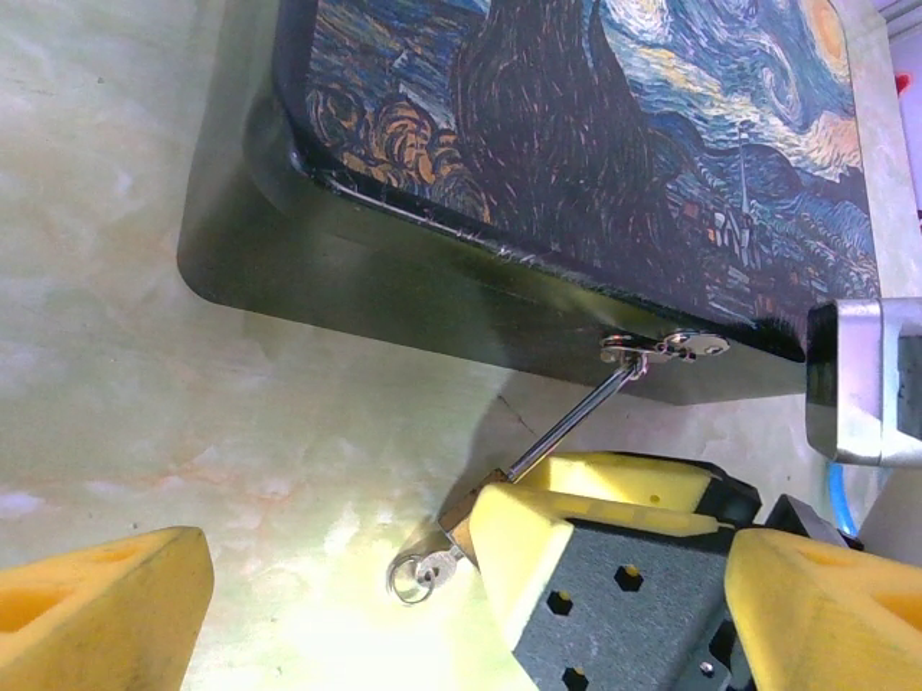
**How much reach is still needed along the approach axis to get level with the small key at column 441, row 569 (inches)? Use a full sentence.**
The gripper's remaining advance to be level with the small key at column 441, row 569 is 2.2 inches.

